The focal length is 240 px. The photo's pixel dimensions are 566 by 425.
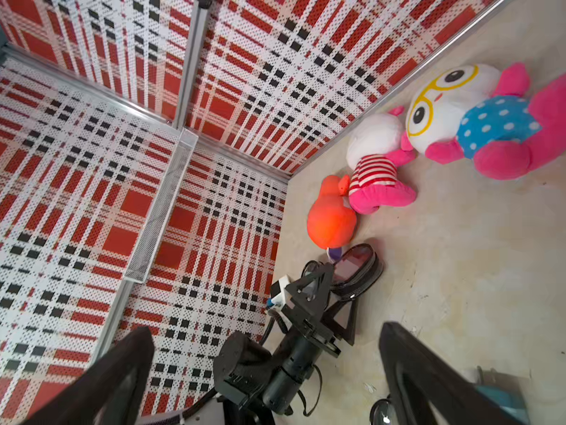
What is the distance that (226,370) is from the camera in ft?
1.051

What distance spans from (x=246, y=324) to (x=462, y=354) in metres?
0.608

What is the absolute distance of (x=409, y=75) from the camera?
57.1 cm

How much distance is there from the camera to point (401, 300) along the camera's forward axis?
39.6 cm

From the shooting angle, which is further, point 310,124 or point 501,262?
point 310,124

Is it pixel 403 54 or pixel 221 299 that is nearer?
pixel 403 54

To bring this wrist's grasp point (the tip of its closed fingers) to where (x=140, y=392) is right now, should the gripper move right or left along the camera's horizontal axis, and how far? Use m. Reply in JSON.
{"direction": "left", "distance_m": 0.043}

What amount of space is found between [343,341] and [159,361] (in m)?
0.502

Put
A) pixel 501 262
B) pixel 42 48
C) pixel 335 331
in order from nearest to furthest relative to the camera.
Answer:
pixel 501 262, pixel 335 331, pixel 42 48

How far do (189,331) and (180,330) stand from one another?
2.6cm

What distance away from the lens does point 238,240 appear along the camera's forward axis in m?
0.844

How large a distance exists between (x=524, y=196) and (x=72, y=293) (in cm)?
91.0

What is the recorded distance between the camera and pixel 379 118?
47.1cm

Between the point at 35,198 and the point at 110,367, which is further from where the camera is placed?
the point at 35,198

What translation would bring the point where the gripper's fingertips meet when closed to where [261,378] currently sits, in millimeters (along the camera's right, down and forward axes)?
(-25, 170, 242)

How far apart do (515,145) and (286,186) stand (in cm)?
78.3

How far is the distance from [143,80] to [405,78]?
0.707 m

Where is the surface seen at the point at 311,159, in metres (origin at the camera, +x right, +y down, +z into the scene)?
(0.100, -0.181, 0.870)

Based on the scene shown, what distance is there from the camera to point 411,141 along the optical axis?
0.400 meters

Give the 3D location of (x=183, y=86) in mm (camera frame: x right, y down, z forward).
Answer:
(-280, -329, 640)

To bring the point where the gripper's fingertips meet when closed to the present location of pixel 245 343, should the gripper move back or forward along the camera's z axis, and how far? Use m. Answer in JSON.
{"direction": "forward", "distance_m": 0.244}

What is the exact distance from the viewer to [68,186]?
2.079ft

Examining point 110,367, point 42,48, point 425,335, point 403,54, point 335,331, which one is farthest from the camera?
point 42,48

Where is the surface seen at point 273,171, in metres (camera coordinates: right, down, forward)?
(-0.043, -0.159, 0.981)

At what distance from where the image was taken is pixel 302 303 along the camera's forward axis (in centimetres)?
35.0

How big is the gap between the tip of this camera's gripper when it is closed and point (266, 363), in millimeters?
304

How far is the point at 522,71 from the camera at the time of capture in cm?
30.2
